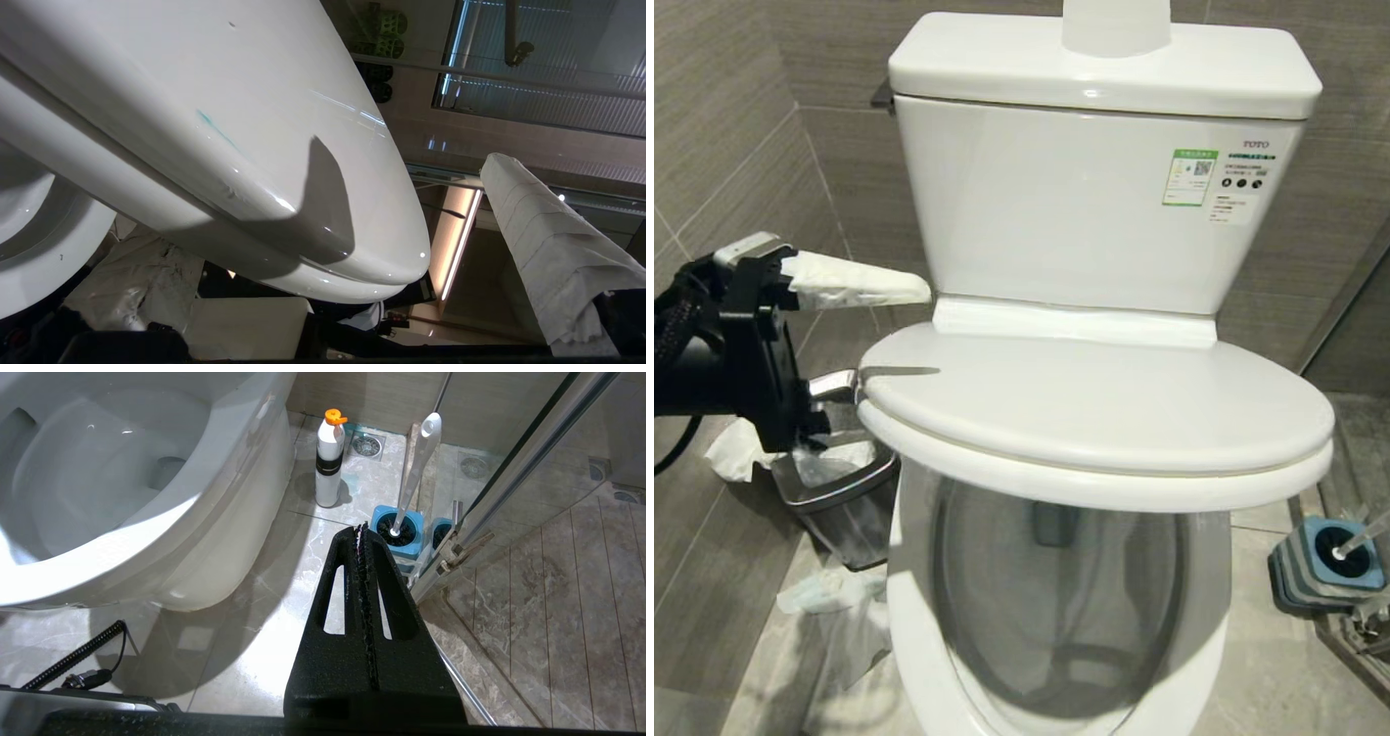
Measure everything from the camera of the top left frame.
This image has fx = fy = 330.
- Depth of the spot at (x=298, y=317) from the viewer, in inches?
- 15.5 in
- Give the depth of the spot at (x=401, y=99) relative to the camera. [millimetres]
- 1707 mm
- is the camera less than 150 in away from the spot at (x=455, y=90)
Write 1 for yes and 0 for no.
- 1
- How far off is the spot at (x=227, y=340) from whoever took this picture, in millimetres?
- 421 mm
